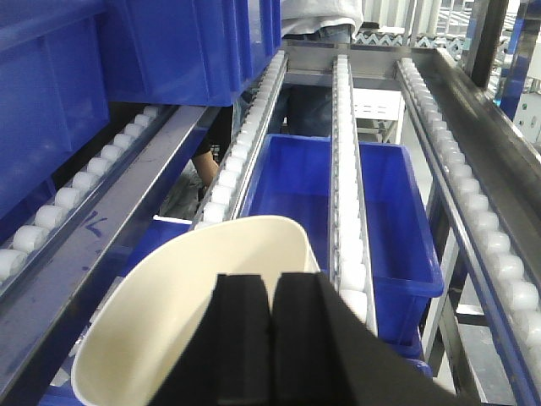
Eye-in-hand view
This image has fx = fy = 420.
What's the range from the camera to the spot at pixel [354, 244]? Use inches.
Close to 16.3 in.
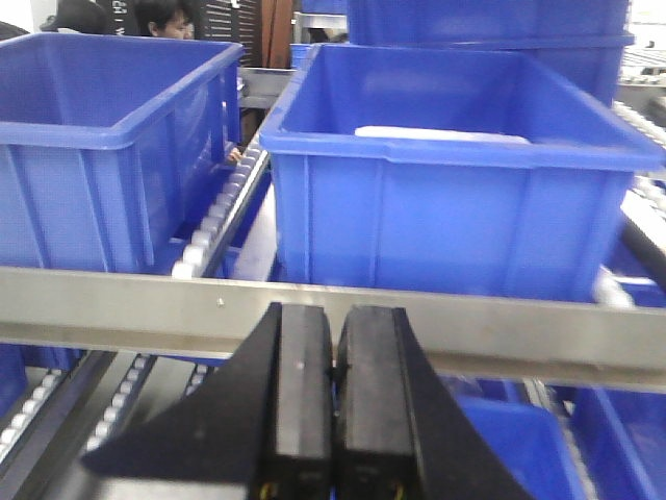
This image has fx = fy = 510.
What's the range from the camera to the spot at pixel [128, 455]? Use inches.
Close to 2.7 in.
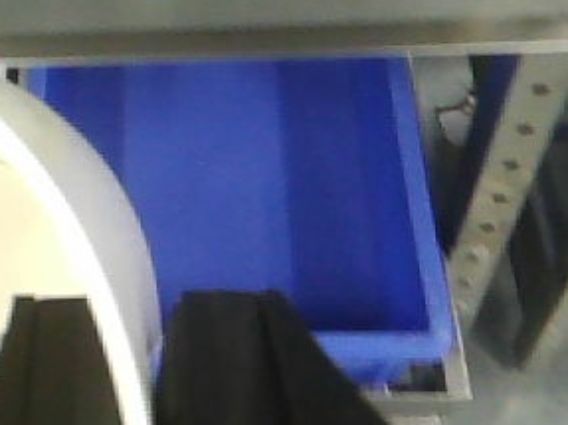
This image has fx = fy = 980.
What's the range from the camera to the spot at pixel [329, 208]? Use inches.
Close to 38.4 in.
